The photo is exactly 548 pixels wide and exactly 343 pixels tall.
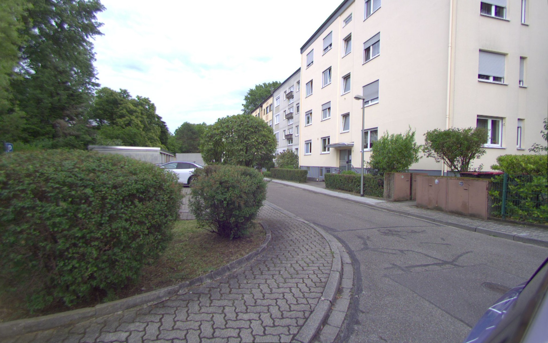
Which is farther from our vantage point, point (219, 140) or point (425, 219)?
point (425, 219)

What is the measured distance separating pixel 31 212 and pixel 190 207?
2.73 metres

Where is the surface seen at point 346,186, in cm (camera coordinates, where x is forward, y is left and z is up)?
(1490, -399, -94)

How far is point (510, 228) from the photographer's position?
6.63 metres

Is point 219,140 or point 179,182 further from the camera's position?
point 219,140

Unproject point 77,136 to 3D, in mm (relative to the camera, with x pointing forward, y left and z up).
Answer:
(19587, 13355, 2116)

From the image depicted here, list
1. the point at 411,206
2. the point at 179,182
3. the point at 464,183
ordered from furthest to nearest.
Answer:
1. the point at 411,206
2. the point at 464,183
3. the point at 179,182

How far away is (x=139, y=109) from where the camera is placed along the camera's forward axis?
49.3 meters

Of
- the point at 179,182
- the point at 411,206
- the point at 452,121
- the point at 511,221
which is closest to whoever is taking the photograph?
the point at 179,182

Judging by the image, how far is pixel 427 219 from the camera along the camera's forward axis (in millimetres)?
8284

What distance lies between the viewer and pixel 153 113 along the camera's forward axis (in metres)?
52.1

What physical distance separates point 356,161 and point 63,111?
68.5 feet

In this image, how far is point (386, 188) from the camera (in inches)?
467

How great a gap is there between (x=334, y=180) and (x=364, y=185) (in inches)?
115

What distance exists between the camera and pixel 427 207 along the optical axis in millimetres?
9722

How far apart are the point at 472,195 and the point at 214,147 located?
739 cm

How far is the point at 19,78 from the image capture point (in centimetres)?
588

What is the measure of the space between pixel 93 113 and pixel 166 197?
52894 mm

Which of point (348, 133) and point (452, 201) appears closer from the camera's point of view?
point (452, 201)

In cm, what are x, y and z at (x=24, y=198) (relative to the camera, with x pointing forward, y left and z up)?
(226, 196, -23)

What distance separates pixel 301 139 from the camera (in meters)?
29.1

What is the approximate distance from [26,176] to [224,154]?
525 cm

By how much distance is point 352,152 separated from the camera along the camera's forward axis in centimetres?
1974
